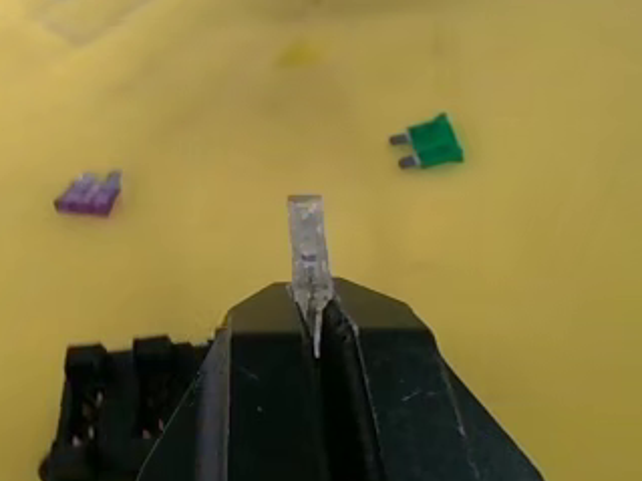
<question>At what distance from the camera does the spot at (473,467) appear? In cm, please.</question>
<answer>6.6 cm.</answer>
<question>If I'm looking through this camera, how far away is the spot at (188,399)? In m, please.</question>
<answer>0.073 m.</answer>
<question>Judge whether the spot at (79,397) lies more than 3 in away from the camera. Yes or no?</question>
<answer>Yes.</answer>
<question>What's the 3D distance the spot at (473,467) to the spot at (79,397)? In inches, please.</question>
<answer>4.8 in.</answer>
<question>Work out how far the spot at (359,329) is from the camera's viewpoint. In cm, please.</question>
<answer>7.7 cm.</answer>
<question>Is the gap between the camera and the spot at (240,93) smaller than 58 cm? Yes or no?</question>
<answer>Yes.</answer>
